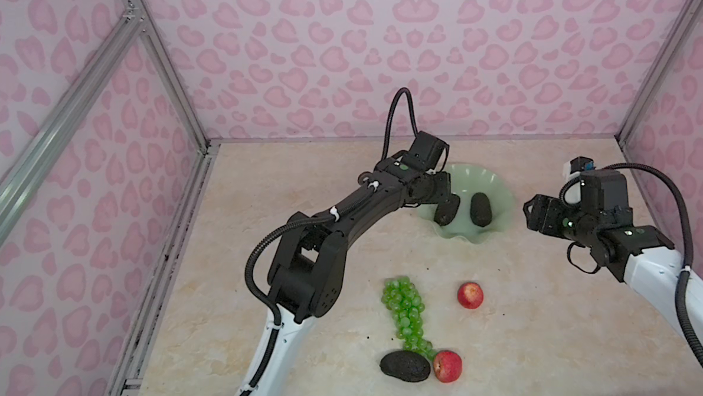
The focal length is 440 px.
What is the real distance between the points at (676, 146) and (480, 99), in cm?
48.1
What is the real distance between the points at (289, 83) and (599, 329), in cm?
90.9
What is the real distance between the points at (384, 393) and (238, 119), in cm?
79.9
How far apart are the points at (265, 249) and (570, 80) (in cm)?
91.1
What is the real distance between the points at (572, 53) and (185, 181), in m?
1.053
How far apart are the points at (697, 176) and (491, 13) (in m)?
0.591
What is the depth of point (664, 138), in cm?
111.2
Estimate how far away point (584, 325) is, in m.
0.896
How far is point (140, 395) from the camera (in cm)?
82.1
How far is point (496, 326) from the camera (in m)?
0.899
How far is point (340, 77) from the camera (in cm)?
111.6
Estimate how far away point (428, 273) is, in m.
0.976
